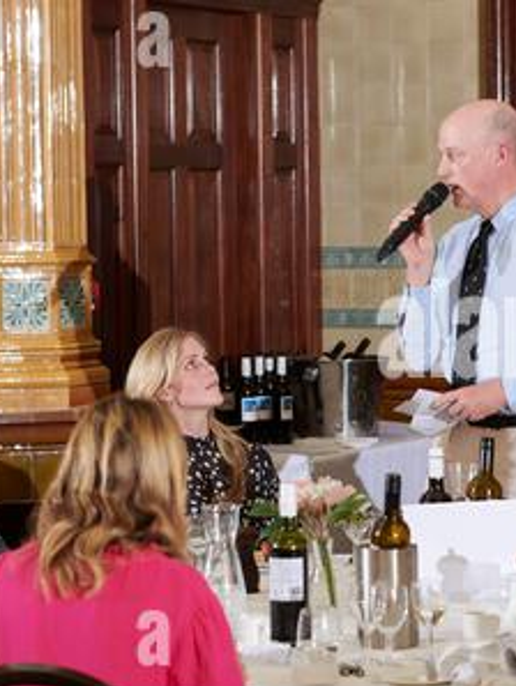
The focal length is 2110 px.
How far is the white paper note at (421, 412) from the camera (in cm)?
500.6
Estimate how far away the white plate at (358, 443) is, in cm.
702.7
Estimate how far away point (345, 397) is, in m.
7.145
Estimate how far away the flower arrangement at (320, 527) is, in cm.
388.5
